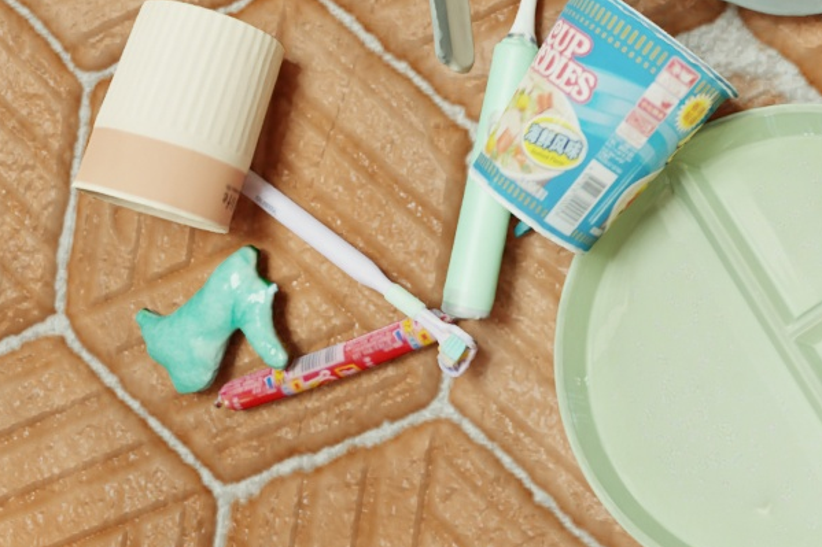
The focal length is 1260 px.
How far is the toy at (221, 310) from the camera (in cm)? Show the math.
Opposite edges: (149, 355), (277, 286)
Physical size parallel to the image plane ≈ 8.1 cm
Size in pixels = √((277 − 149)² + (355 − 286)²) = 145 px
Distance from the camera = focal length × physical size ÷ size in pixels = 1260 × 8.1 ÷ 145 = 70.4 cm
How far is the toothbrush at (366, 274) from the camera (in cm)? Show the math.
Opposite edges: (251, 171), (469, 365)
Physical size parallel to the image plane ≈ 15.7 cm
Size in pixels = √((469 − 251)² + (365 − 171)²) = 292 px
Distance from the camera = focal length × physical size ÷ size in pixels = 1260 × 15.7 ÷ 292 = 67.7 cm
